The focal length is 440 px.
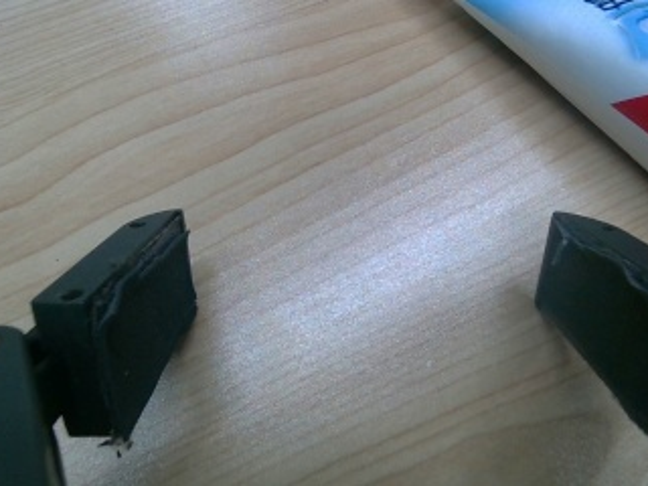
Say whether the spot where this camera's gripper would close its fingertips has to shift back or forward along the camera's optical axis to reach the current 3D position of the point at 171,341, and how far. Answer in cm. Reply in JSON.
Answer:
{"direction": "back", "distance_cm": 2.7}

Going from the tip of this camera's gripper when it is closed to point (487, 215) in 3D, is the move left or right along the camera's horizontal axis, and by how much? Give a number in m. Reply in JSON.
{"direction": "right", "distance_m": 0.029}

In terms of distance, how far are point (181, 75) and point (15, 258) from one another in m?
0.068

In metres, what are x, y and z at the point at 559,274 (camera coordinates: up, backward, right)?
(-0.006, -0.085, 0.047)

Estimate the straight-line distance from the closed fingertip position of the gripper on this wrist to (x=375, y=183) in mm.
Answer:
19

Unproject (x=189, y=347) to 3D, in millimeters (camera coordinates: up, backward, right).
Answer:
(-24, -100, -30)

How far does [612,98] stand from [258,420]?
0.375 ft

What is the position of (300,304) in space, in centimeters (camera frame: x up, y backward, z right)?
(-1.5, -10.4, -0.5)

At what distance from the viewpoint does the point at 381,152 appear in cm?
12.1

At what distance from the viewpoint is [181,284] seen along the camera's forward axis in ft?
0.290

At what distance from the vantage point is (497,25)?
125 millimetres

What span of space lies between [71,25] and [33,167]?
54 mm

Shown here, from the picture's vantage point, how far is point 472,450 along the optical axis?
9.0 centimetres

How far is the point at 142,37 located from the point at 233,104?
1.63 inches

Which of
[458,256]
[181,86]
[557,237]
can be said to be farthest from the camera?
[181,86]

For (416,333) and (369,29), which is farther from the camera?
(369,29)

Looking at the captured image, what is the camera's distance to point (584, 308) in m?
0.079

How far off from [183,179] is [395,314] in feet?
0.216

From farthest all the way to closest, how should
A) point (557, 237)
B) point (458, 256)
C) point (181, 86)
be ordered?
point (181, 86) → point (458, 256) → point (557, 237)

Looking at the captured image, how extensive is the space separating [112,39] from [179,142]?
0.048 metres

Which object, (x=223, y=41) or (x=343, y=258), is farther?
(x=223, y=41)

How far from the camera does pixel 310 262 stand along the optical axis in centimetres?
10.8

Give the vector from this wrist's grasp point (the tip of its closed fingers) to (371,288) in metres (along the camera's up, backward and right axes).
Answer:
(-0.009, 0.006, -0.002)

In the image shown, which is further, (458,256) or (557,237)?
(458,256)

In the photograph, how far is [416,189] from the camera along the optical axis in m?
0.116

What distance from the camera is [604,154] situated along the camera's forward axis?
4.73 inches

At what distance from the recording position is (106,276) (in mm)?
67
